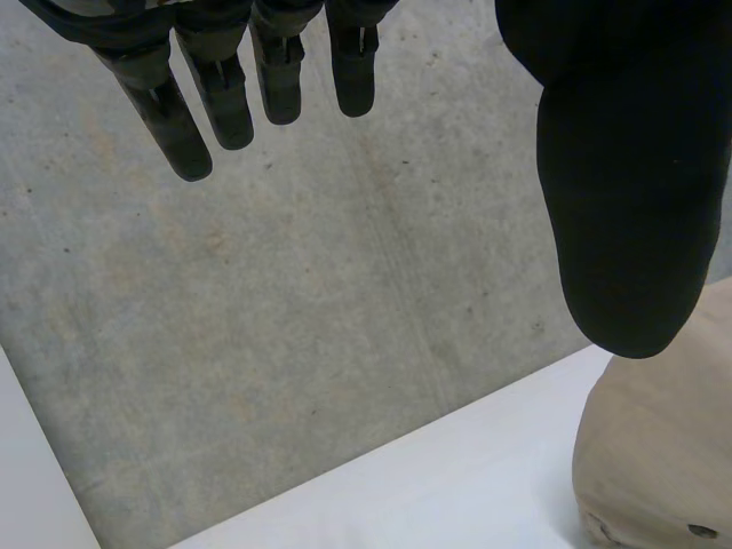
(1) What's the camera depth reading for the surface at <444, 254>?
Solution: 758 millimeters
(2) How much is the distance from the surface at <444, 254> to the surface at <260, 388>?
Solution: 370 millimeters
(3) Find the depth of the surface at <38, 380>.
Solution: 625 millimeters
